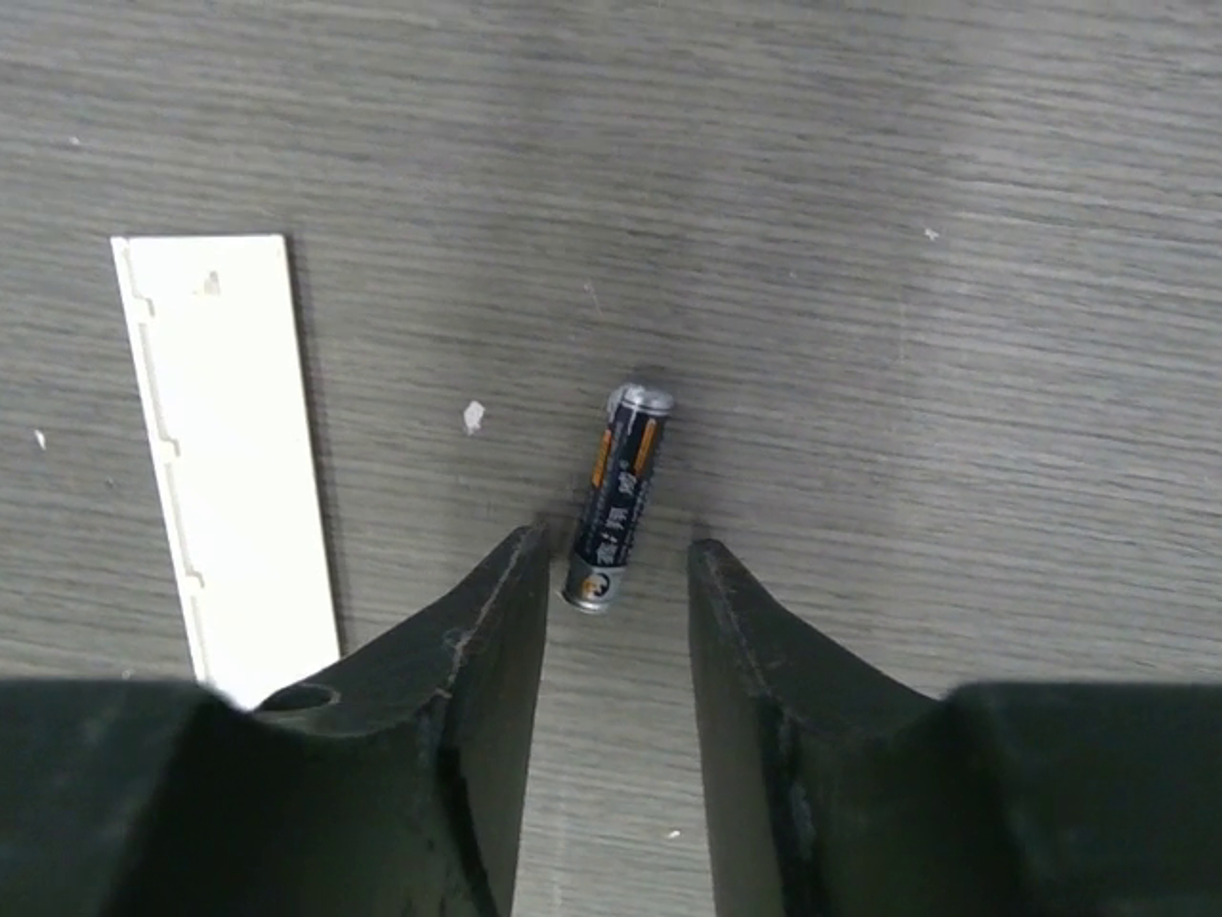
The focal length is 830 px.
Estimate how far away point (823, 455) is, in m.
0.14
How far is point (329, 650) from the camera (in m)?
0.16
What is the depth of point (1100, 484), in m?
0.14
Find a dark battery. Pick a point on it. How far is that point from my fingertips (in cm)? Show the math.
Where the fingertips would meet: pixel (613, 555), depth ≈ 14.9 cm
Dark battery: pixel (621, 497), depth ≈ 14.3 cm
Forward = object depth − fingertip depth = 14.3 − 14.9 = -0.6 cm
Right of the fingertips ≈ 0.1 cm
Down from the fingertips ≈ -1.1 cm
Total distance = √(forward² + right² + down²) = √((-0.6)² + 0.1² + (-1.1)²) = 1.3 cm
